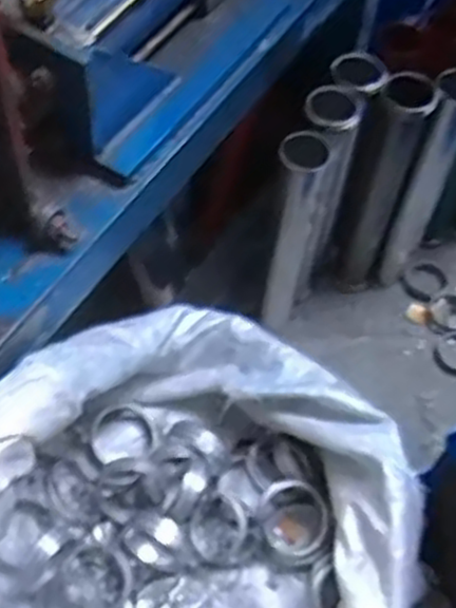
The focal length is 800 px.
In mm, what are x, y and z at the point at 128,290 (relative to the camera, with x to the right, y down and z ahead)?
(-126, -16, 1000)

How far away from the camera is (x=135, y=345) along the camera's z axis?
65.1 cm

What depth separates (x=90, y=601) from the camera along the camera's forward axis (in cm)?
62.1

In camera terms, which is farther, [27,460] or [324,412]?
[324,412]

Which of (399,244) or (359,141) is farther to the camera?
(399,244)

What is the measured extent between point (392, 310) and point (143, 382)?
511mm

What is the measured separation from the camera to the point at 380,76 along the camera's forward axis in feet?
2.895

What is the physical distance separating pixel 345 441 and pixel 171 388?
162 mm

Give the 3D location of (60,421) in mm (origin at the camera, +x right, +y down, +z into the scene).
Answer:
(-116, 82, 542)

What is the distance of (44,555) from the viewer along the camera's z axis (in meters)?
0.606

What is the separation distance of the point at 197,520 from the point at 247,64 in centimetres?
39.3

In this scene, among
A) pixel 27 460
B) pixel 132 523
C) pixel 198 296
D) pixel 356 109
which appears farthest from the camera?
pixel 198 296

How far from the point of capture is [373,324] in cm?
112.1

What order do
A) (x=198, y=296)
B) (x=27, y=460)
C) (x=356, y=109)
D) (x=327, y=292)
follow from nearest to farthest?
(x=27, y=460), (x=356, y=109), (x=198, y=296), (x=327, y=292)

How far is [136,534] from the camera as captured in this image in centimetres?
65.0

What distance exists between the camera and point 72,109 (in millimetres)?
580

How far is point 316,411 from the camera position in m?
0.667

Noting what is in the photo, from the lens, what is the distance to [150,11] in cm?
61.9

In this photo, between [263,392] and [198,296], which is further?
[198,296]

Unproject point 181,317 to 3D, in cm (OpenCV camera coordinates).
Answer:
(-4.3, 1.2, 71.9)

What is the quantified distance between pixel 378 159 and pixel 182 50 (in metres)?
0.323

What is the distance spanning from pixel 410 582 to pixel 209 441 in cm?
18.4

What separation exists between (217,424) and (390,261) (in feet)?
1.678
